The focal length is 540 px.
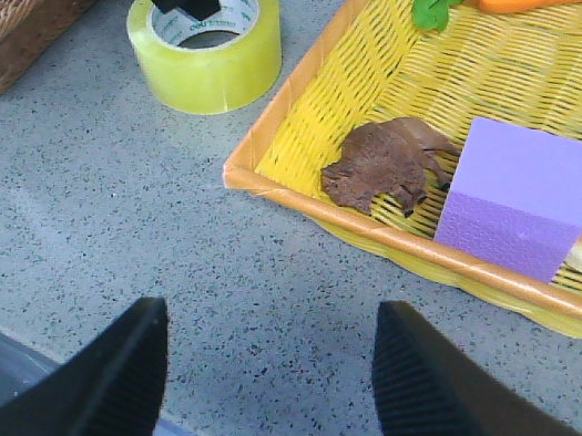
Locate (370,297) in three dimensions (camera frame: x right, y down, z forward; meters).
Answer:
(0.046, 0.046, 0.317)

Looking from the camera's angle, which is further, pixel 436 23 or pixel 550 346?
pixel 436 23

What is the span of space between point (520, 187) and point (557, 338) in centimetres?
9.1

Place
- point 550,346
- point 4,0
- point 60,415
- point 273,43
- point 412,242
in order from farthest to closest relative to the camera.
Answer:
point 4,0 > point 273,43 > point 550,346 > point 412,242 > point 60,415

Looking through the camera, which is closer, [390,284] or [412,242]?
[412,242]

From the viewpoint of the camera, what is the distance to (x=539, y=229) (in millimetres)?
261

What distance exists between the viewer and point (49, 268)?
0.334 metres

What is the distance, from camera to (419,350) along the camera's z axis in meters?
0.092

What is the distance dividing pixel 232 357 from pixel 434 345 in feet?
0.720

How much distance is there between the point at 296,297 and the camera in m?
0.318

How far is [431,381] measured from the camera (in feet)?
0.280

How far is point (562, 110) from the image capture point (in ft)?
1.258

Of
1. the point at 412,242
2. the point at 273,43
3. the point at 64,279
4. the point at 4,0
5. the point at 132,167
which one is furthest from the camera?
the point at 4,0

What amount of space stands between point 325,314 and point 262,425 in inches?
2.70

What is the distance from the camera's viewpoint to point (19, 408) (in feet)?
0.235

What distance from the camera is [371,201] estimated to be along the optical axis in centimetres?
33.0

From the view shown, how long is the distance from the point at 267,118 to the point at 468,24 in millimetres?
229

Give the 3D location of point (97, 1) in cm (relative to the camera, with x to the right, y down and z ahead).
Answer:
(-17.3, -19.3, 48.0)

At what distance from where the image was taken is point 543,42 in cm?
42.1

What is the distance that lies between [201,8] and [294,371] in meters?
0.254

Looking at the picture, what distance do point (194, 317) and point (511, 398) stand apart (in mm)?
250

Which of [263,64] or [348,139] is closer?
[348,139]

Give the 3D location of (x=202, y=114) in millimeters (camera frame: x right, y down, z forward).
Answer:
(-66, -77, 403)
